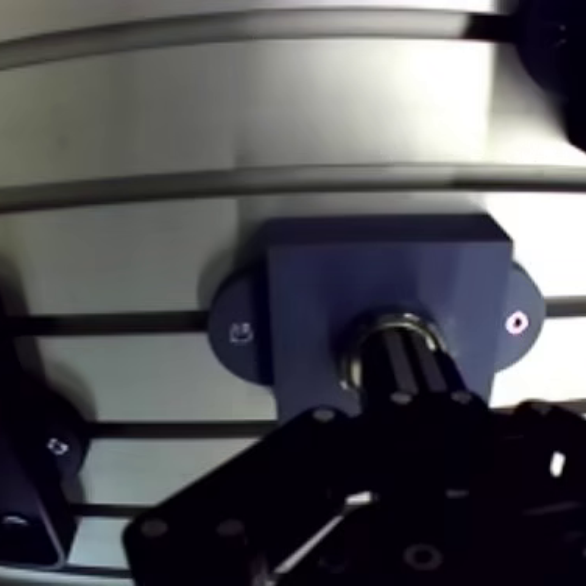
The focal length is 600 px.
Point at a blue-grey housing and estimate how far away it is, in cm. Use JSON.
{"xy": [301, 289], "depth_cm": 17.9}
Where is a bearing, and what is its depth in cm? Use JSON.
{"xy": [396, 324], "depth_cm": 17.6}
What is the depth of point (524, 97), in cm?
17.6
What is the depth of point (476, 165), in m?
0.193
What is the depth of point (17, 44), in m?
0.171
